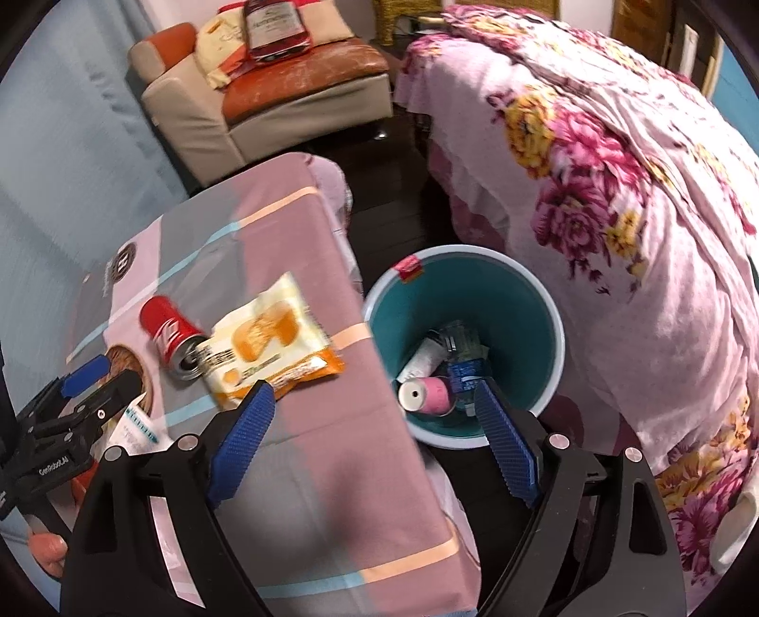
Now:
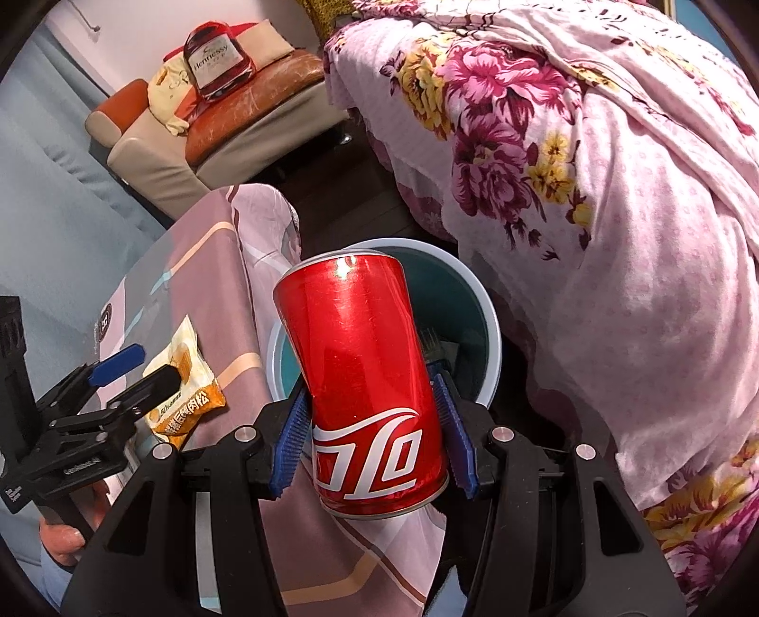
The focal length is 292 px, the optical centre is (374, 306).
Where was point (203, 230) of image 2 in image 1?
[286, 190]
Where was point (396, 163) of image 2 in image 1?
[462, 178]
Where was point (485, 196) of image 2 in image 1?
[559, 234]
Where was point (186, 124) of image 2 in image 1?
[227, 80]
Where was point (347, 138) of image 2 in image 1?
[382, 135]
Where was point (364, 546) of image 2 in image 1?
hidden
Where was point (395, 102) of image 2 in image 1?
[491, 130]
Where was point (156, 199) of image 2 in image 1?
[181, 148]
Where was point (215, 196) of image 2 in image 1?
[295, 160]
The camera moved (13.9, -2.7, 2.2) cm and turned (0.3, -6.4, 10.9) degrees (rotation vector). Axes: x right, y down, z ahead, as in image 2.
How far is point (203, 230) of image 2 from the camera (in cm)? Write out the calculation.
Same point in image 1: (286, 190)
Lens distortion: too large to triangulate
Depth by eye ≈ 35.6 cm
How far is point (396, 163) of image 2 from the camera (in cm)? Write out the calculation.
Same point in image 1: (462, 178)
Lens distortion: too large to triangulate
Depth by eye ≈ 48.1 cm
